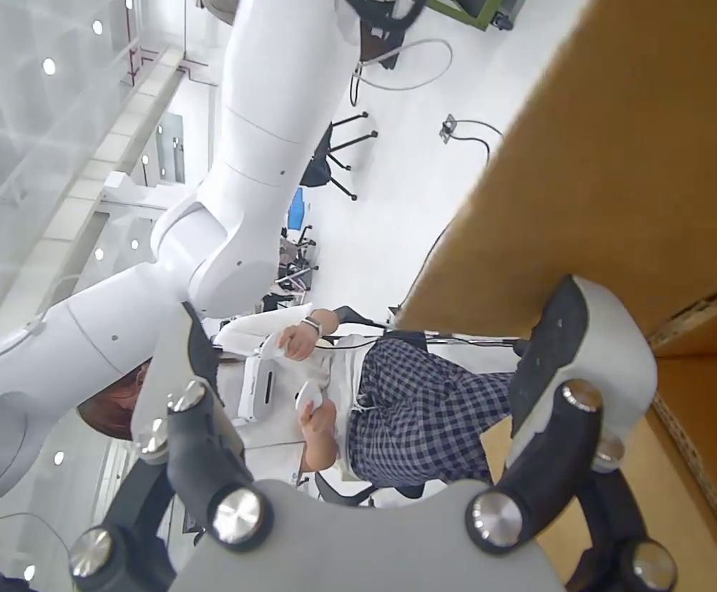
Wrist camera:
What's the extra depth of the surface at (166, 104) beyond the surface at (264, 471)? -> 4.39 m.
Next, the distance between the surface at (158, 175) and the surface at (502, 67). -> 5.54 m.
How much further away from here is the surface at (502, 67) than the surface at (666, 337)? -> 1.19 m.
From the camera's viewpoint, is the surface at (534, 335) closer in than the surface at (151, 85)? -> Yes.
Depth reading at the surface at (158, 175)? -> 5.33 m.
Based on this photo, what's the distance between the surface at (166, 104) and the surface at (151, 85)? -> 0.34 m.
